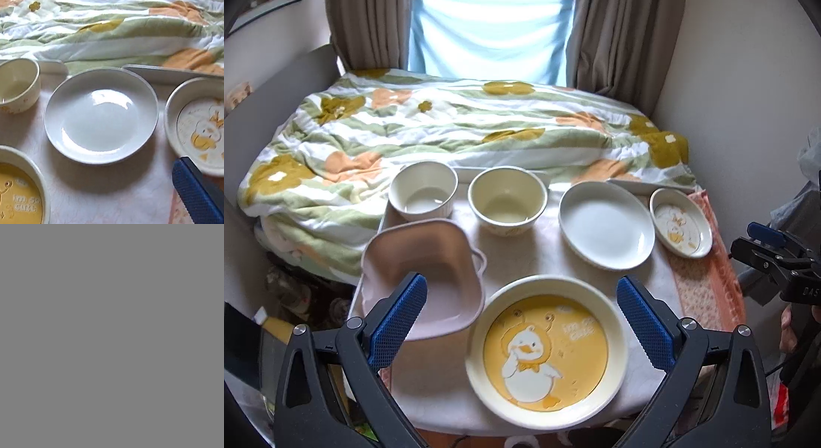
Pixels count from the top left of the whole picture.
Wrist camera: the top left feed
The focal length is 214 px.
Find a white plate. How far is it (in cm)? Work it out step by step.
Location: (101, 115)
Opposite edges: (44, 118), (158, 114)
Span in pixels = √((158 - 44)² + (118 - 114)²) = 114 px
Real span ≈ 18.6 cm
Depth = focal length × real span / span in pixels = 214 × 18.6 / 114 = 34.9 cm
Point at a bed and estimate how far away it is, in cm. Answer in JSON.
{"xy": [115, 24], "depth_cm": 69.9}
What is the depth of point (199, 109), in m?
0.33
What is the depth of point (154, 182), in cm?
27.3
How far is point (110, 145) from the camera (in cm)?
32.4
